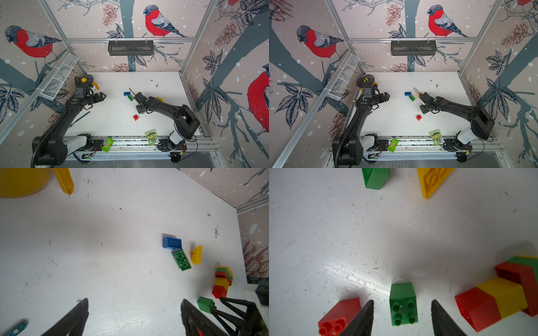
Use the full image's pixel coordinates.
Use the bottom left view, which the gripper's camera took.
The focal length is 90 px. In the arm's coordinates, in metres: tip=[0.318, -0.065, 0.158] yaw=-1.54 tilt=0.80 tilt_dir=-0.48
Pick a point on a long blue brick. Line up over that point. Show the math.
Long blue brick: pixel (172, 242)
Spot straight below the gripper: (106, 285)
Offset right in the picture ≈ 0.197 m
Offset up in the picture ≈ 0.114 m
Picture right, in the arm's axes = (cos(yaw), sin(yaw)) = (cos(-1.54), sin(-1.54)) = (0.031, -1.000)
Picture up, in the arm's axes = (-sin(yaw), cos(yaw)) = (1.000, 0.031)
Move = offset right × picture right + offset up × picture up = 0.197 × (0.031, -1.000) + 0.114 × (1.000, 0.031) = (0.120, -0.193) m
Goal = tip + move = (0.318, -0.065) + (0.120, -0.193) = (0.438, -0.258) m
Distance to move = √(0.120² + (-0.193)²) = 0.227 m
Lined up before the move (within 0.02 m)? 0.227 ≥ 0.02, so no
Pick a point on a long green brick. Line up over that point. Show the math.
Long green brick: pixel (182, 259)
Spot straight below the gripper: (106, 285)
Offset right in the picture ≈ 0.240 m
Offset up in the picture ≈ 0.064 m
Picture right, in the arm's axes = (cos(yaw), sin(yaw)) = (cos(-1.54), sin(-1.54)) = (0.031, -1.000)
Picture up, in the arm's axes = (-sin(yaw), cos(yaw)) = (1.000, 0.031)
Move = offset right × picture right + offset up × picture up = 0.240 × (0.031, -1.000) + 0.064 × (1.000, 0.031) = (0.071, -0.238) m
Goal = tip + move = (0.318, -0.065) + (0.071, -0.238) = (0.389, -0.303) m
Distance to move = √(0.071² + (-0.238)²) = 0.248 m
Lined up before the move (within 0.02 m)? 0.248 ≥ 0.02, so no
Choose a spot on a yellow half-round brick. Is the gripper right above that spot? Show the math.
Yellow half-round brick: pixel (197, 255)
Spot straight below the gripper: (106, 285)
Offset right in the picture ≈ 0.307 m
Offset up in the picture ≈ 0.080 m
Picture right, in the arm's axes = (cos(yaw), sin(yaw)) = (cos(-1.54), sin(-1.54)) = (0.031, -1.000)
Picture up, in the arm's axes = (-sin(yaw), cos(yaw)) = (1.000, 0.031)
Move = offset right × picture right + offset up × picture up = 0.307 × (0.031, -1.000) + 0.080 × (1.000, 0.031) = (0.090, -0.305) m
Goal = tip + move = (0.318, -0.065) + (0.090, -0.305) = (0.408, -0.370) m
Distance to move = √(0.090² + (-0.305)²) = 0.318 m
Lined up (within 0.02 m)? 0.318 ≥ 0.02, so no
